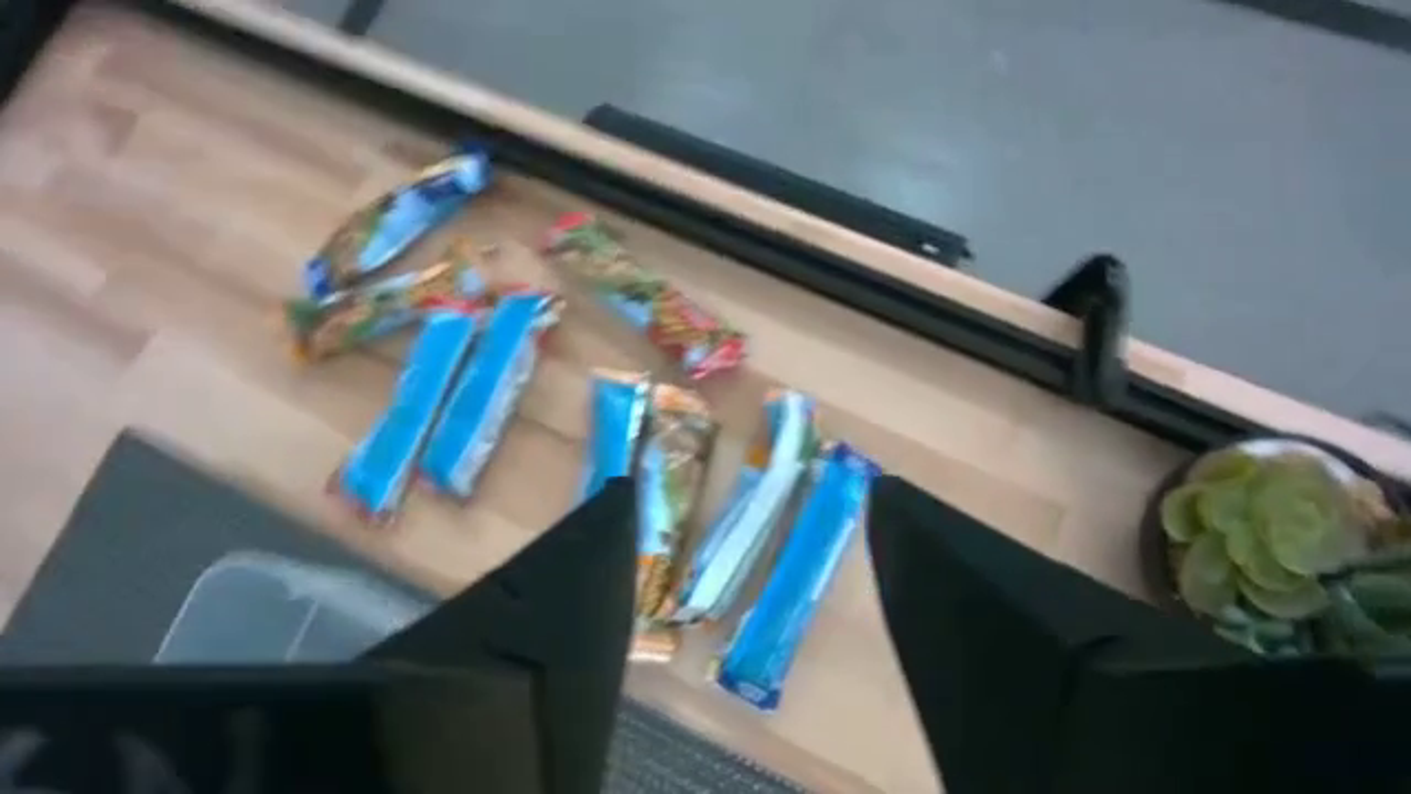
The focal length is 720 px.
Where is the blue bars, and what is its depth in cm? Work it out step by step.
Pixel: (783, 561)
Edges: (741, 698), (852, 450)
Size in the image = sqrt((852 - 741)^2 + (698 - 450)^2) = 272 px
Physical size: about 13.3 cm
Depth = focal length * physical size / size in the image = 720 * 13.3 / 272 = 35.2 cm
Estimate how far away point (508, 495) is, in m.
0.394
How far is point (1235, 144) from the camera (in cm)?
123.5
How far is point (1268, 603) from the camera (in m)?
0.272
